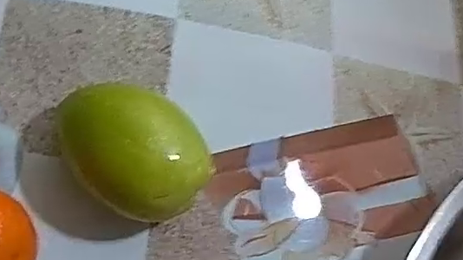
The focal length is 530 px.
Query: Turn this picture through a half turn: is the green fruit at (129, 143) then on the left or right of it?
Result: Right
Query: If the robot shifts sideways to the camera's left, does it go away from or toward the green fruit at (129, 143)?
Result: Toward
